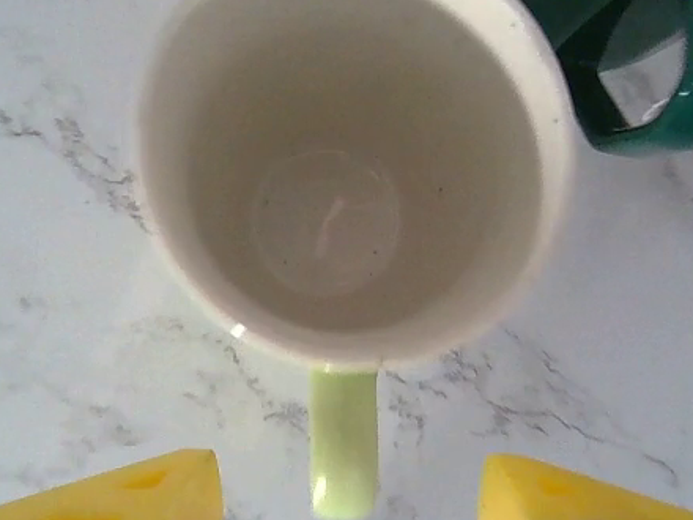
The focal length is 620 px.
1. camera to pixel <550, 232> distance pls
11.6 centimetres.
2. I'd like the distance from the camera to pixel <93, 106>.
21.2 centimetres.
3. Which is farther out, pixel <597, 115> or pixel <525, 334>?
Pixel <525, 334>.
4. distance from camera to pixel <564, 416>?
21.9 centimetres.
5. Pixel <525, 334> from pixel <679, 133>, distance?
10.1 centimetres.
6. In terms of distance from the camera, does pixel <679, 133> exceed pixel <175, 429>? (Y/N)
N.
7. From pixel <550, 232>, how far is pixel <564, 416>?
12.7 centimetres.
